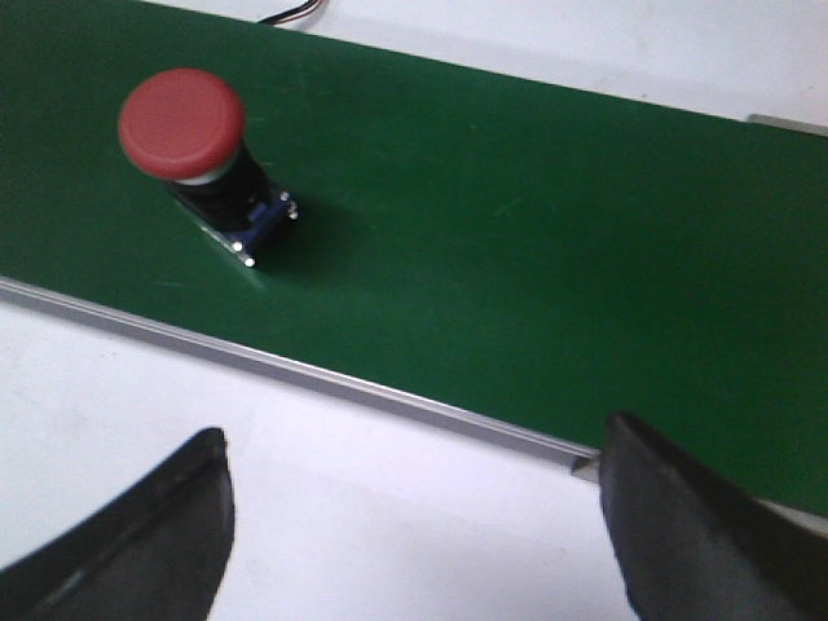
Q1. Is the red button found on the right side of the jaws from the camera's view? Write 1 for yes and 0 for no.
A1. 0

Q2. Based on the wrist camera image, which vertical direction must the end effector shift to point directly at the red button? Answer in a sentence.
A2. Go up to aim at the red button.

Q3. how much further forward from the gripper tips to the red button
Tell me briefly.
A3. The red button: 9.4 cm.

